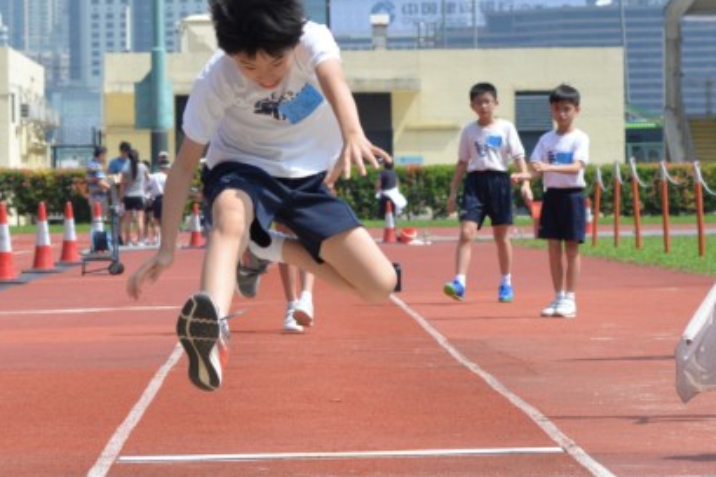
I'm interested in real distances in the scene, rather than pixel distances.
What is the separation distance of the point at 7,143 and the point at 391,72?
12997 mm

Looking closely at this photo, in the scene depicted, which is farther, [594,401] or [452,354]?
[452,354]

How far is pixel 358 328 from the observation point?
14.1 m

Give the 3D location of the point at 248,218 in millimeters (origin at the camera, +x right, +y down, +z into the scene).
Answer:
(-390, -71, 7237)

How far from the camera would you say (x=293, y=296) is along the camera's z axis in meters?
14.0

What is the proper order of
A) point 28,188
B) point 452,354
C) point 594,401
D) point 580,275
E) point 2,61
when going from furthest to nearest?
1. point 2,61
2. point 28,188
3. point 580,275
4. point 452,354
5. point 594,401

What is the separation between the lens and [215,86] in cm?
734

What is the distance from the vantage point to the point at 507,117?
66904 mm

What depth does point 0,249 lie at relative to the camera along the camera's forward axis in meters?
21.8

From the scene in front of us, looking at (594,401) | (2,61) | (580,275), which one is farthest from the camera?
(2,61)

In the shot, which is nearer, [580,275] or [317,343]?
[317,343]

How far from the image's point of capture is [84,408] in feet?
30.4

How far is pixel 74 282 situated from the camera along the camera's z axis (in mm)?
21406

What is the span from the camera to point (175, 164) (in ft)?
24.3

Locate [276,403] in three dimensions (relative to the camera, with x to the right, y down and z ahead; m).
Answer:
(-0.38, 0.76, 9.38)

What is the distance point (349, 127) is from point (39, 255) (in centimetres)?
1752

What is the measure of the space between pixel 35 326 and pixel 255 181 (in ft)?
25.9

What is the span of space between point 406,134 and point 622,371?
183 feet

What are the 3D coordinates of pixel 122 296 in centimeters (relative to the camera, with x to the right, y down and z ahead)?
(-215, 53, 1861)

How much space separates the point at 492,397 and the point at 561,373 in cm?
127

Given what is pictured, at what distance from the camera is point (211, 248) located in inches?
281

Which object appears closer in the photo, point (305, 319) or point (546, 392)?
point (546, 392)

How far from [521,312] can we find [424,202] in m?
32.9
